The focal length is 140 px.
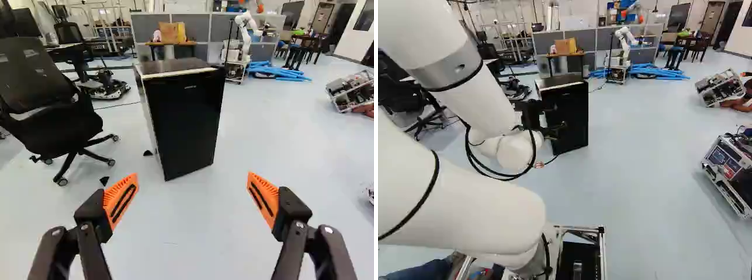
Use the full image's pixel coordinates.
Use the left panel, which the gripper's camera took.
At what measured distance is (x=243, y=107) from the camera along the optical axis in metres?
2.184

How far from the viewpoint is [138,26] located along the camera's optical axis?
107.69 inches

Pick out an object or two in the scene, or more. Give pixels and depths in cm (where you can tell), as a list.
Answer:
- yellow-brown box (172, 29): 239.3 cm
- black mesh-backed office chair (52, 125)
- small black box-shaped fridge (184, 125): 87.8 cm
- desk (169, 44)

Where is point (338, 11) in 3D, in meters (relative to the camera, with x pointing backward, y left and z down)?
(-5.457, -6.193, -5.704)

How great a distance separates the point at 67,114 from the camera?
1007 mm

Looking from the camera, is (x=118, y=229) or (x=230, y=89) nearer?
(x=118, y=229)

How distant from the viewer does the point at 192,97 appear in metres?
0.785

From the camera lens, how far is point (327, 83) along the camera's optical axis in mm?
3149

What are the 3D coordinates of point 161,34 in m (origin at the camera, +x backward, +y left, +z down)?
(-2.444, 0.548, -1.979)

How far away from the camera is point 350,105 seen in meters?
2.005

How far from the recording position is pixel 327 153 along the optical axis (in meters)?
1.431

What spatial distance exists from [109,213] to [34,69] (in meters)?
1.370

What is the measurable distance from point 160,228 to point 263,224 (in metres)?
0.676

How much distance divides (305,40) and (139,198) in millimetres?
6785

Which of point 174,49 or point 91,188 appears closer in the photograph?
point 91,188

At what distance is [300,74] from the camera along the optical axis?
3.301m

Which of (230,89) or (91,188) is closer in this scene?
(91,188)

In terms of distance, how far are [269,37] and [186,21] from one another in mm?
2038
